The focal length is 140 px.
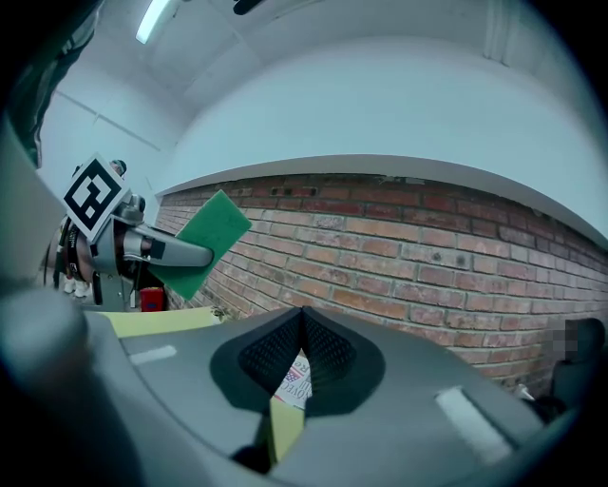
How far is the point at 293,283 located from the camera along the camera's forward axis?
497 mm

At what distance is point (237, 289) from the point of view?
596mm

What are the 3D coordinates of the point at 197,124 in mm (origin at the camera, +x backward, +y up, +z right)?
(-1296, 1502, -1394)

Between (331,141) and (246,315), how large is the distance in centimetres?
72.5

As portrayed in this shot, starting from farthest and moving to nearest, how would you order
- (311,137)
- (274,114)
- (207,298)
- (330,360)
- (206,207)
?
(207,298)
(274,114)
(311,137)
(206,207)
(330,360)

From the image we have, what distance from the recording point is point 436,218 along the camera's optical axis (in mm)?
350

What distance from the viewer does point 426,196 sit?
0.372 meters

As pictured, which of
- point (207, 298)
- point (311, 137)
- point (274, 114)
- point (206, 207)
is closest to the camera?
point (206, 207)

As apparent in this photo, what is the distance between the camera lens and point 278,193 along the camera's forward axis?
24.06 inches

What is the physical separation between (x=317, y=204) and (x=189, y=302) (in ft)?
3.256

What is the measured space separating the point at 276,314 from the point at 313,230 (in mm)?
426

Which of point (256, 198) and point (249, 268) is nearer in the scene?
point (249, 268)

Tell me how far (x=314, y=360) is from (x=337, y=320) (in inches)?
1.41

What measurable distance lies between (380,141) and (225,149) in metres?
0.762

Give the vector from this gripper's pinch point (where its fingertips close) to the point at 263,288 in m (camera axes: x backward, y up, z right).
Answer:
(-0.434, -0.140, -0.155)

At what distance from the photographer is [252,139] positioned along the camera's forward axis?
1.869ft

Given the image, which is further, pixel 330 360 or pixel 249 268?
pixel 249 268

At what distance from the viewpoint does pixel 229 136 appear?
692 millimetres

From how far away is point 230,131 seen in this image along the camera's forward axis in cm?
70.8

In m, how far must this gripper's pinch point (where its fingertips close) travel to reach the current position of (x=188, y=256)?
0.137

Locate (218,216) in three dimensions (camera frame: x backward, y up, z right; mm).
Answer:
(-179, 32, -119)

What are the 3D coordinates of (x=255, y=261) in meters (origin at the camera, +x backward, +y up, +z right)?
(-0.587, -0.089, -0.210)

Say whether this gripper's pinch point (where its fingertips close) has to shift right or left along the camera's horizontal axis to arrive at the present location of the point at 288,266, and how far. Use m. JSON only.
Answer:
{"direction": "left", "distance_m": 0.053}

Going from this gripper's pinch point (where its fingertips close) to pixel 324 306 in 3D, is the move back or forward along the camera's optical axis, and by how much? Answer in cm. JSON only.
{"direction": "forward", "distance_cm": 33.0}

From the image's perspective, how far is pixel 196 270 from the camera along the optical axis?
163 millimetres

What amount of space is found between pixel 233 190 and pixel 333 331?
87.9cm

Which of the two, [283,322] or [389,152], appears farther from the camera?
[389,152]
